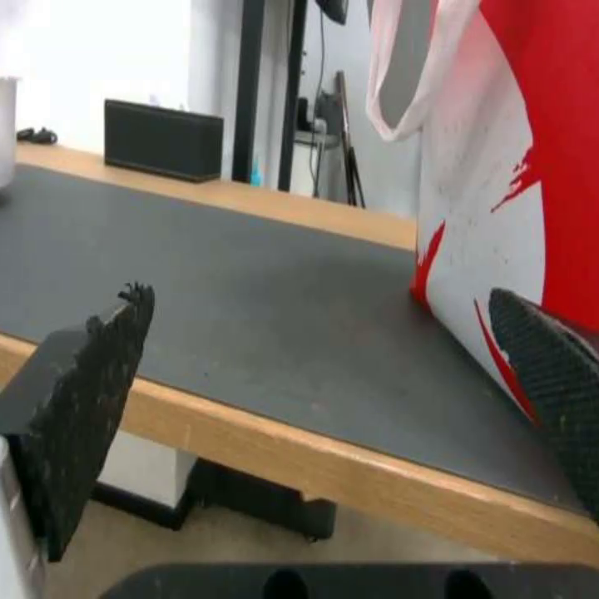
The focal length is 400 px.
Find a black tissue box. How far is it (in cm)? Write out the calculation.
Pixel: (177, 144)
Endpoints: (105, 132), (221, 152)
Size in the image = sqrt((221 - 105)^2 + (152 - 132)^2) = 118 px
Real size: about 22.7 cm
Distance = focal length * real size / size in the image = 400 * 22.7 / 118 = 76.9 cm
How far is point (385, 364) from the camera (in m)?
0.298
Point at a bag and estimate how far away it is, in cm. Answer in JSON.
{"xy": [548, 106], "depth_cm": 18.8}
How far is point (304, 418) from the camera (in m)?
0.236
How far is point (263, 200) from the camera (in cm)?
72.8
